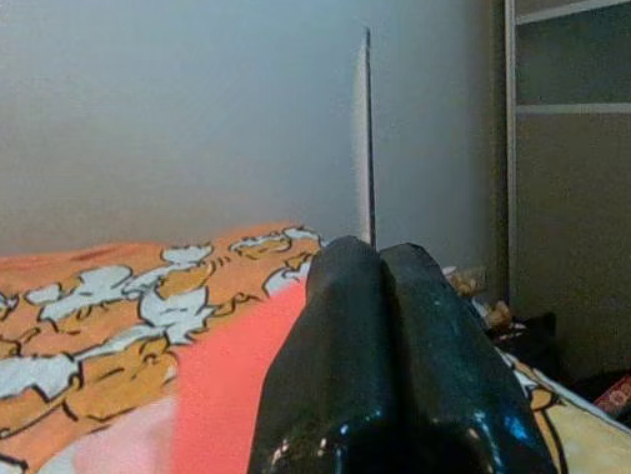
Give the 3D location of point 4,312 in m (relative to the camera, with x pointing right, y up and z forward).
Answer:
(-0.516, -0.124, 0.871)

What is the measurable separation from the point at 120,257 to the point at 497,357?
1.116 m

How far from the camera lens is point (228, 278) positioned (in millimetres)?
918

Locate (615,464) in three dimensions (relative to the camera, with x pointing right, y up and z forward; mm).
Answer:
(239, -181, 402)

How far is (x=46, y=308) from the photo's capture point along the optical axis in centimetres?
87.3

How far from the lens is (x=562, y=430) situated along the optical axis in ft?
1.459

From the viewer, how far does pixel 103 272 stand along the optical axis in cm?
101.9

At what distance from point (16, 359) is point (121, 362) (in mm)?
165

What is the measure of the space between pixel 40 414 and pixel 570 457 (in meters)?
0.535

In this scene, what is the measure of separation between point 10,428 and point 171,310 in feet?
0.919

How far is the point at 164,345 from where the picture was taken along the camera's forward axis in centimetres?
69.7

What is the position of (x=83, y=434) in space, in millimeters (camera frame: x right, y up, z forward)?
(-233, -199, 529)

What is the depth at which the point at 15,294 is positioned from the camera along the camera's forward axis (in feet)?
3.104

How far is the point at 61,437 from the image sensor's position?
0.533 meters

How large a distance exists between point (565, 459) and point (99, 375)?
52.3 cm

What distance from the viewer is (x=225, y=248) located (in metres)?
1.088

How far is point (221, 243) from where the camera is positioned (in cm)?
113.7
